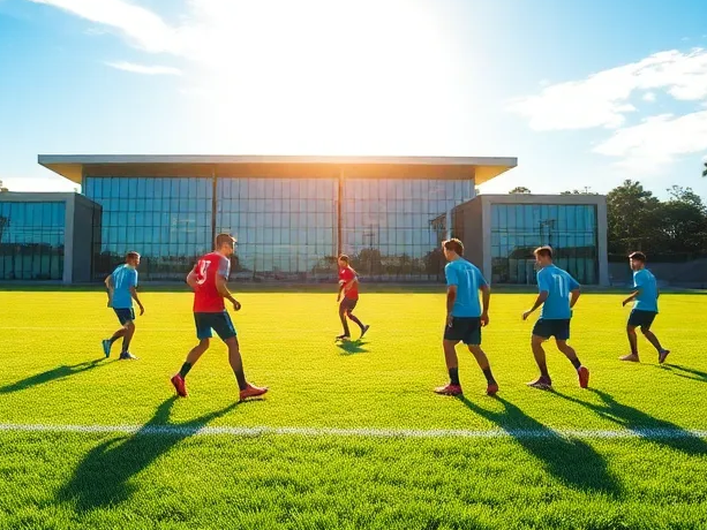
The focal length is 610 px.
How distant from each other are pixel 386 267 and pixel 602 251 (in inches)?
756

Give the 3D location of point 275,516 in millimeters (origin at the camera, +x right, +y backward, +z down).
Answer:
(-508, -3782, 1507)

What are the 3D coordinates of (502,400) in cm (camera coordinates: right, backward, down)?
(166, -758, 155)

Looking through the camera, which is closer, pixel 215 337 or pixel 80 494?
pixel 80 494

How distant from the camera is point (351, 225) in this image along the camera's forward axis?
61661 millimetres

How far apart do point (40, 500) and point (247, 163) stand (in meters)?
52.6

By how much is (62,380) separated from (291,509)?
5361 mm

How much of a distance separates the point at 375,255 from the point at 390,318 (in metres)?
41.4

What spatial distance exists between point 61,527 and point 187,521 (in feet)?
2.38

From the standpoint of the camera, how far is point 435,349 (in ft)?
40.3

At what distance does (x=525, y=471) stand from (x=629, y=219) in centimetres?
8479

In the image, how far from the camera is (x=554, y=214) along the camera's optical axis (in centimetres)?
5725

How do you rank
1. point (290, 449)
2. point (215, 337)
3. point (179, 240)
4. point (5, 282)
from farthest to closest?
point (179, 240), point (5, 282), point (215, 337), point (290, 449)

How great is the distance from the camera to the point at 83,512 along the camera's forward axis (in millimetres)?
3701

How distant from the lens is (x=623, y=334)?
1591cm

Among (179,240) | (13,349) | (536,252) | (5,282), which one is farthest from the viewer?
(179,240)

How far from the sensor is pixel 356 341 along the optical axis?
1333 centimetres

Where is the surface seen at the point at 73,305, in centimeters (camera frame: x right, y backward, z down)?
(-1144, -2347, 163)

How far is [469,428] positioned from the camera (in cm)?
615

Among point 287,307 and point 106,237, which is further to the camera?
point 106,237

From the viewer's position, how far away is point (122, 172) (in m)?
57.2

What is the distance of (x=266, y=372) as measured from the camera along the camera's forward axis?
909 centimetres

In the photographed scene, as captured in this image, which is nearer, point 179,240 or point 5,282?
point 5,282
